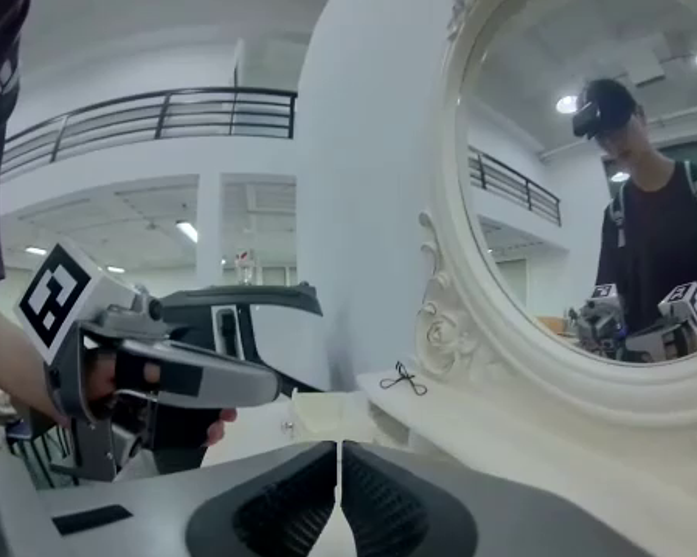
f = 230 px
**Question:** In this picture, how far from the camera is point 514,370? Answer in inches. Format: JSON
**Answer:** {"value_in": 10.2}

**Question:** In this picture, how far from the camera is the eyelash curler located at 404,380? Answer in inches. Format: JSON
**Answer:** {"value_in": 15.9}

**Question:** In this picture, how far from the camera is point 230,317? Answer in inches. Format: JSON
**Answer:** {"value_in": 25.1}

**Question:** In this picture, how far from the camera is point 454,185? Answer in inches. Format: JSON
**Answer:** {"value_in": 15.8}

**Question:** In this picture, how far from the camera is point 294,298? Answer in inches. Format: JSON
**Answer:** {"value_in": 29.6}

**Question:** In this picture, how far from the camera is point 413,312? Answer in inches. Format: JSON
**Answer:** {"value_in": 21.1}

